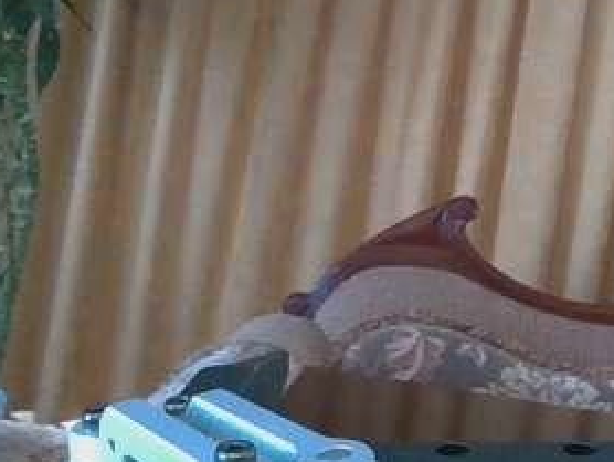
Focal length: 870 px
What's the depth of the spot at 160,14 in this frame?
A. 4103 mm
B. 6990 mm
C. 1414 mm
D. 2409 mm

D.

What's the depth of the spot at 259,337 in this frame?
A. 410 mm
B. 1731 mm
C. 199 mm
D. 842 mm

B.

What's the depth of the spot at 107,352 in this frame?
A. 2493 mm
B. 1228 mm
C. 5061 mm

A.

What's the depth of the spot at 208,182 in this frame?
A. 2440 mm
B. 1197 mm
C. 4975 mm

A.

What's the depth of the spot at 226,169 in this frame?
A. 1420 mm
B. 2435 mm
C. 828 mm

B.

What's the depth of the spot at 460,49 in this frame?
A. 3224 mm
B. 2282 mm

B.

